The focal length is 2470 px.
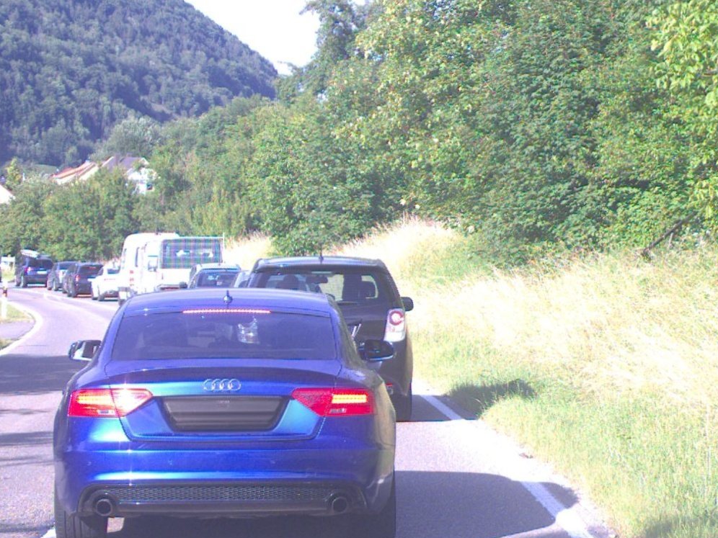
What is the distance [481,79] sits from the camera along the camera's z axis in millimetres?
56165

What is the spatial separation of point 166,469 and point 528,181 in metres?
41.7

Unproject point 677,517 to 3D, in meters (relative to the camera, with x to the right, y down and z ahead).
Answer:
(1.79, 1.39, 13.80)

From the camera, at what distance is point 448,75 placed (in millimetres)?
58531

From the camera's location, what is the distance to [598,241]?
50.2 m

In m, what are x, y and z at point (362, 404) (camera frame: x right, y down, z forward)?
(0.02, 0.68, 12.52)

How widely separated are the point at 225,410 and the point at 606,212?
128 ft

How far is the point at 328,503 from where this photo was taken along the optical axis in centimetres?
1237

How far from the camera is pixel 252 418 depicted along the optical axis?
12.4m

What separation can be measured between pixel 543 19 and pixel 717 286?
1638 cm

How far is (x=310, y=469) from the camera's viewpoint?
1230 centimetres

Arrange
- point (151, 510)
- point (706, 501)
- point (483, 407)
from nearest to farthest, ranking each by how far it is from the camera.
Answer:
point (151, 510) < point (706, 501) < point (483, 407)

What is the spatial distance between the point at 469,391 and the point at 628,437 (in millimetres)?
9277

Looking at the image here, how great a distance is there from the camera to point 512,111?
5108cm

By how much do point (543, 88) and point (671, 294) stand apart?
15.1m

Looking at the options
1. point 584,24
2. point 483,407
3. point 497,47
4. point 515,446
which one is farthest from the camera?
point 497,47

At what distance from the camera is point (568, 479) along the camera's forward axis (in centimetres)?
1793

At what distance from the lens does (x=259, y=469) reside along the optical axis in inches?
484

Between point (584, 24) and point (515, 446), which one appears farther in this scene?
point (584, 24)

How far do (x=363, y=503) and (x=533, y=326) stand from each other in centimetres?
2436

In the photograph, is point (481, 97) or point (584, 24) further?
point (481, 97)

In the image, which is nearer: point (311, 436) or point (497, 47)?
point (311, 436)

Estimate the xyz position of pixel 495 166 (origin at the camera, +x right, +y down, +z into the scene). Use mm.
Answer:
(3001, -2234, 54231)
